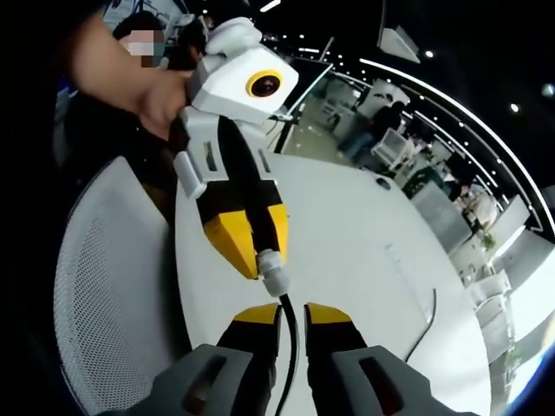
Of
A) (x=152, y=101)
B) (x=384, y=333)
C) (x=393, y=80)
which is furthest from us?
(x=393, y=80)

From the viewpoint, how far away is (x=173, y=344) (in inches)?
7.32

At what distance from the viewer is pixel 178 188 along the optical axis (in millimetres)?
375

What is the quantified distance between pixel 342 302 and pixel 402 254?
0.359 metres

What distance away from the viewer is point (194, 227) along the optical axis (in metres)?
0.330

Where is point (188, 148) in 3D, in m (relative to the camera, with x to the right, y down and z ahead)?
(-0.067, -0.046, 0.108)

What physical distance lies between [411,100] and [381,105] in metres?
2.168

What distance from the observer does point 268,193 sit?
142 mm

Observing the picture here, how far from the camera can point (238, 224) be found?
0.375ft

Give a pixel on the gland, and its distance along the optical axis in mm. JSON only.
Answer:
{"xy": [270, 264], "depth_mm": 118}

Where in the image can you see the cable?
(292, 333)

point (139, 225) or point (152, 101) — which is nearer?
point (152, 101)

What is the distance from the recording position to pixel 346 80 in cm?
375.4

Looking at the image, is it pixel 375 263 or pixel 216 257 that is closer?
pixel 216 257

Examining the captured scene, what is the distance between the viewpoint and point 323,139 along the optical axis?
11.640 feet

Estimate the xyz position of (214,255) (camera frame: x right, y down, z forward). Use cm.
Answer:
(-12.8, 7.3, 31.0)

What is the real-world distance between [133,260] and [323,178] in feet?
2.081

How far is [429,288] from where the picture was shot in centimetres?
47.6

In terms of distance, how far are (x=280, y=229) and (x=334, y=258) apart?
12.40 inches
